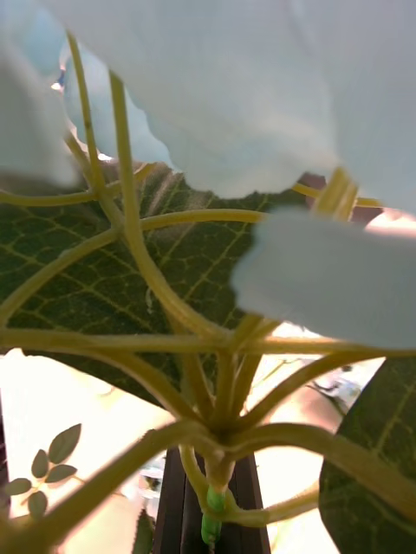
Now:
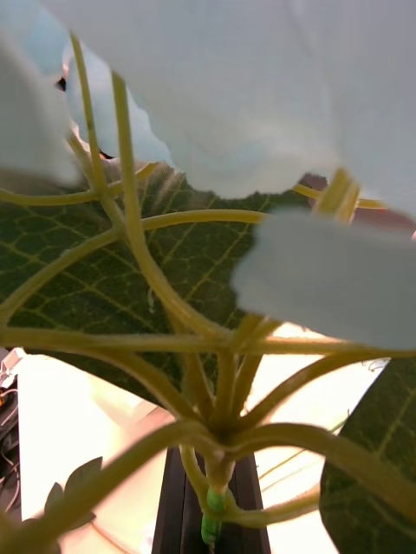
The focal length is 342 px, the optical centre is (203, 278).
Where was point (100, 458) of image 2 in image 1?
[80, 425]
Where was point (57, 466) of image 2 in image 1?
[40, 436]
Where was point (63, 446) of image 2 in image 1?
[45, 420]
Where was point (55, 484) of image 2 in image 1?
[40, 451]
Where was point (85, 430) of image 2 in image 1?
[65, 404]
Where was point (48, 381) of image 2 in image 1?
[28, 369]
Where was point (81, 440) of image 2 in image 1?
[61, 412]
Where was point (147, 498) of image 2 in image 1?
[122, 448]
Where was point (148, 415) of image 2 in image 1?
hidden
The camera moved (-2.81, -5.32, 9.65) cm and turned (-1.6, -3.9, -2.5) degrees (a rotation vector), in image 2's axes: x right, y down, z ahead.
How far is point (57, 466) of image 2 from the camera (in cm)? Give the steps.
Match in image 1: (40, 436)
Lens distortion: small
With the camera's turn undone = (40, 436) rotated by (1.6, 3.9, 2.5) degrees = (63, 414)
Parallax in y = 414 - 466 = -52 px
Pixels from centre = 414 - 278 = 136 px
Depth = (focal length * move down - pixels from centre * move ahead) / parallax = (342 * (-5.32) - 136 * 9.65) / (-52) = (-1819.44 - 1312.4) / (-52) = -3131.84 / (-52) = 60.2 cm
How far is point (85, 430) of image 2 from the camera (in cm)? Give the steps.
Match in image 1: (65, 404)
Lens distortion: small
With the camera's turn undone = (65, 404) rotated by (1.6, 3.9, 2.5) degrees = (88, 385)
Parallax in y = 385 - 430 = -45 px
Pixels from centre = 385 - 278 = 107 px
Depth = (focal length * move down - pixels from centre * move ahead) / parallax = (342 * (-5.32) - 107 * 9.65) / (-45) = (-1819.44 - 1032.55) / (-45) = -2851.99 / (-45) = 63.4 cm
